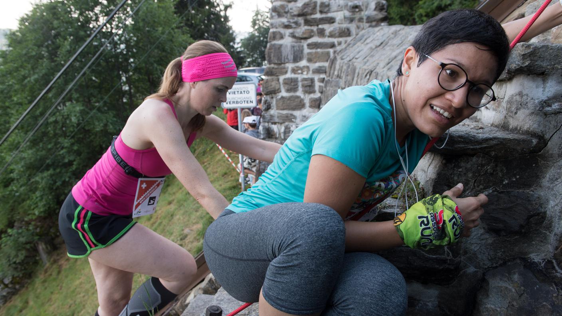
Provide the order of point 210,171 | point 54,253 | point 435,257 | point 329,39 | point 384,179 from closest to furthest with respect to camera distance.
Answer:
point 384,179
point 435,257
point 329,39
point 210,171
point 54,253

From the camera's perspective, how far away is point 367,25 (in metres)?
4.99

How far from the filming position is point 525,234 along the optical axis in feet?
5.01

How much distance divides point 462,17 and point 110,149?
1.68 metres

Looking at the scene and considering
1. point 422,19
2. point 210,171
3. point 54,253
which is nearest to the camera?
point 422,19

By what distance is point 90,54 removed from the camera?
12.4 metres

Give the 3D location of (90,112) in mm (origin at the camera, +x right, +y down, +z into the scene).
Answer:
(-5833, -1387, 12008)

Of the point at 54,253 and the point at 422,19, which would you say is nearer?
the point at 422,19

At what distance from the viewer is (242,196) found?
142 cm

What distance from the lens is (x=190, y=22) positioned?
20.5 m

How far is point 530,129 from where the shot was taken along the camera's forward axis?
4.92ft

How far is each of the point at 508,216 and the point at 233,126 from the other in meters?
7.19

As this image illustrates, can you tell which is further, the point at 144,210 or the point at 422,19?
the point at 422,19

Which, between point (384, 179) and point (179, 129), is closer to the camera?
point (384, 179)

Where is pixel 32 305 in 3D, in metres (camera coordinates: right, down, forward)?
(-5.75, 3.41, 9.06)

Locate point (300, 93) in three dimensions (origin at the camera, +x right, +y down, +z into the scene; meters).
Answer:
(0.27, -0.87, 5.34)

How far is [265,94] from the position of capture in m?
5.62

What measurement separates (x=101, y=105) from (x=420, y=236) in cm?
1292

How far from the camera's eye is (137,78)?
527 inches

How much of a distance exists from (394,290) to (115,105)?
13.5 metres

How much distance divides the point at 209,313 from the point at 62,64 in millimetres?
12938

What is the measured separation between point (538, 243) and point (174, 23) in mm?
14527

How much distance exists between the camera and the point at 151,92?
14164 millimetres
